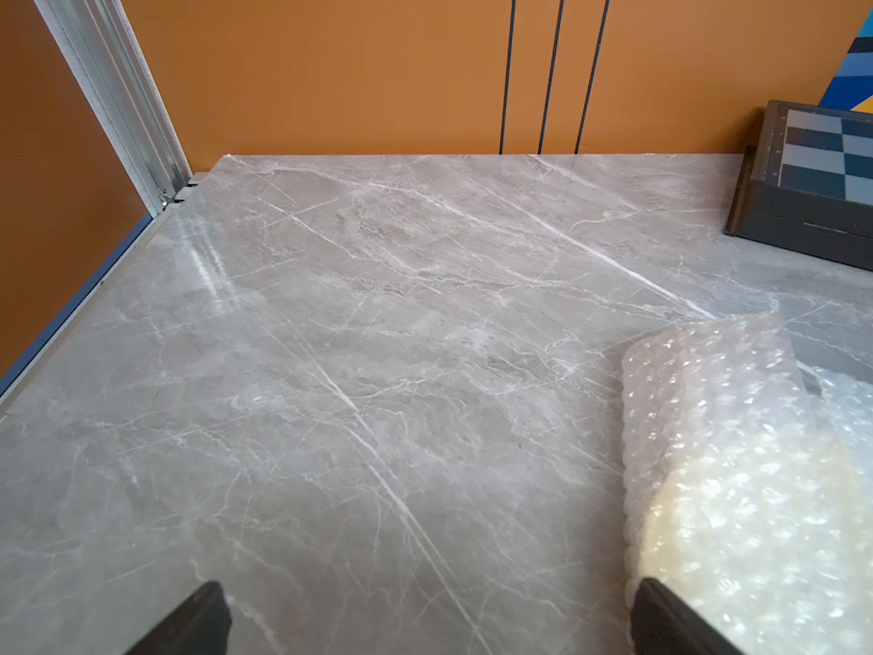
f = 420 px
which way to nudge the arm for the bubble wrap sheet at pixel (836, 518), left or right right
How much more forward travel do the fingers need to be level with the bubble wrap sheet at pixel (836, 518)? about 3.0 centimetres
